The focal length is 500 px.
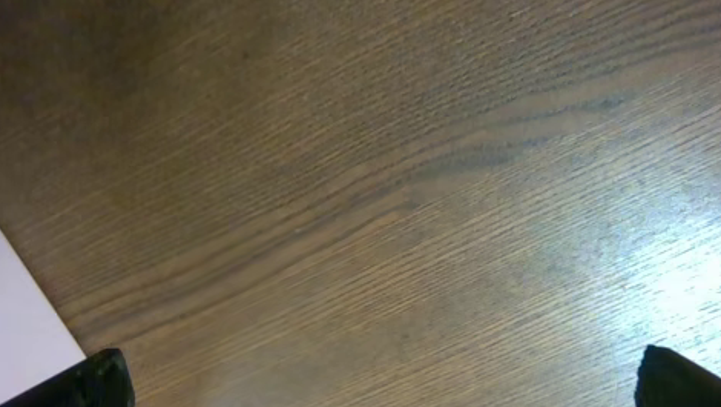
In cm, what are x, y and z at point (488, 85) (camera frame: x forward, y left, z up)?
(20.3, -5.3, 4.9)

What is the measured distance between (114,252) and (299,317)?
0.289 ft

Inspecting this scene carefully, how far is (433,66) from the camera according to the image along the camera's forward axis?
0.663 ft

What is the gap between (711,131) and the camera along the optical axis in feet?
0.675

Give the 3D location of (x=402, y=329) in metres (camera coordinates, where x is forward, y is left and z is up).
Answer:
(0.231, -0.020, -0.058)

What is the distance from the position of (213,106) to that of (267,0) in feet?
0.158

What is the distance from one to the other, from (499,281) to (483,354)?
37mm

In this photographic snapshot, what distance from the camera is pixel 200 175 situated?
216 millimetres

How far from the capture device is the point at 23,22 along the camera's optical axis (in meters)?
0.201

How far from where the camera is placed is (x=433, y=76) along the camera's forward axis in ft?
0.665

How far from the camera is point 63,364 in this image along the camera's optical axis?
0.222 m

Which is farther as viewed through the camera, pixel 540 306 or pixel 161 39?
pixel 540 306

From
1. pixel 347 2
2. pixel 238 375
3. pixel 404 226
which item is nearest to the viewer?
pixel 347 2

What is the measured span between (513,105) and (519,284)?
0.265 feet

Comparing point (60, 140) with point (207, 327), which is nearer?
point (60, 140)

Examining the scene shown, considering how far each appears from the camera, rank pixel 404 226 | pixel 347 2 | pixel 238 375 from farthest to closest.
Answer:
pixel 238 375
pixel 404 226
pixel 347 2

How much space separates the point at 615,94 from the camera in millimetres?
203

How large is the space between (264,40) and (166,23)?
4.0 centimetres

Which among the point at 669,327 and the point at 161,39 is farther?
the point at 669,327

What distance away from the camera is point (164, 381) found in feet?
0.792

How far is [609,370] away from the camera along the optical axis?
0.769 ft

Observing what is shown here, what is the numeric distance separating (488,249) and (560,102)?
0.229 feet

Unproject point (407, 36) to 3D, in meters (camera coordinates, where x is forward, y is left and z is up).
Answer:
(0.199, -0.019, 0.067)
